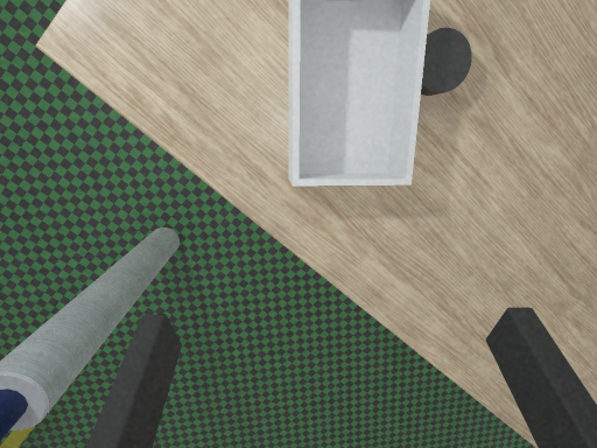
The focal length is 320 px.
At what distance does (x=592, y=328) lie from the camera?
0.48 meters

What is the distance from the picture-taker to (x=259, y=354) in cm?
114.7

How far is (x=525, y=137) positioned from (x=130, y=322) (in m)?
1.17

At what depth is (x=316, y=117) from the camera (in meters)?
0.35

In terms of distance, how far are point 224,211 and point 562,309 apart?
2.737ft

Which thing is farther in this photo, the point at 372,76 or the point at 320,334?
the point at 320,334

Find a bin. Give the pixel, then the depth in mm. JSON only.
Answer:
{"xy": [355, 90], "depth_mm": 350}

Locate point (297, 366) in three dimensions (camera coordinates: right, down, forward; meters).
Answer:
(-0.002, 0.533, 1.178)

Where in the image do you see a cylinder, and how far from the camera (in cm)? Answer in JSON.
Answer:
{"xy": [444, 61], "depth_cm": 33.1}

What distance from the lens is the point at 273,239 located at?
3.399ft

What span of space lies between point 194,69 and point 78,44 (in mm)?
113

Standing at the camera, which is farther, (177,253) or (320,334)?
(320,334)

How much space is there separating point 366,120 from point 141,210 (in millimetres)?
830

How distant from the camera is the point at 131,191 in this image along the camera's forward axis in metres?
0.95

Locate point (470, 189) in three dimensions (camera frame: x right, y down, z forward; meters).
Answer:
(0.217, -0.043, 0.399)

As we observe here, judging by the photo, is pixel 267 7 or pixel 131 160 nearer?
pixel 267 7

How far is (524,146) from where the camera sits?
1.282 feet

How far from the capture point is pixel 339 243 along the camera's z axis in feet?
1.31

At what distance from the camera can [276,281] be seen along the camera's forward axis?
1.08 meters
